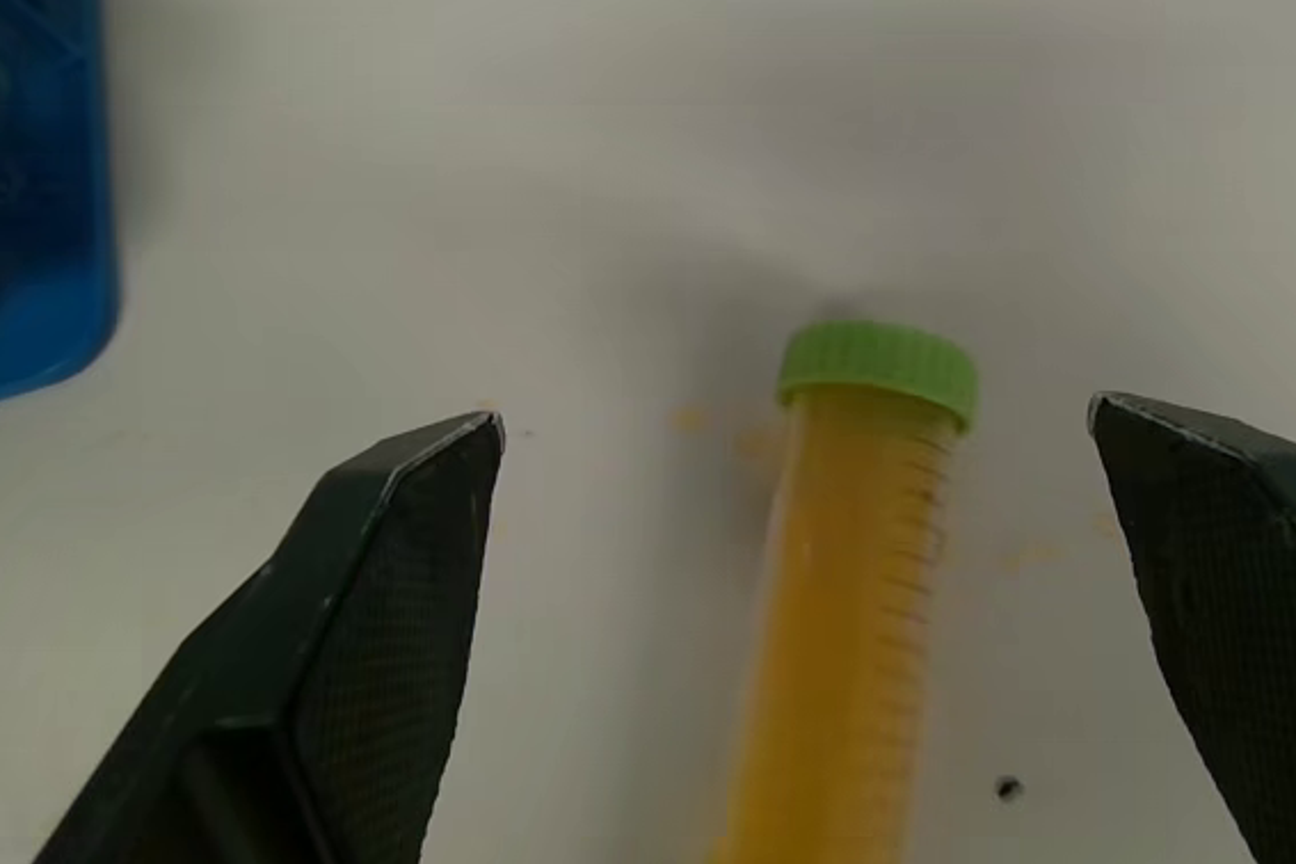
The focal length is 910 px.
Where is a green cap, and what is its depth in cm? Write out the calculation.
Pixel: (846, 350)
Edge pixels: (784, 355), (976, 385)
Span in pixels = √((976 - 784)² + (385 - 355)²) = 194 px
Real span ≈ 3.2 cm
Distance from the camera = focal length × real span / span in pixels = 910 × 3.2 / 194 = 15.0 cm
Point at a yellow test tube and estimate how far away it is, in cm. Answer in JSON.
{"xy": [876, 396], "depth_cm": 14.5}
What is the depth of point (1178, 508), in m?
0.08
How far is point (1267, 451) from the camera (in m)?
0.07
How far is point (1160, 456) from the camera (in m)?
0.09
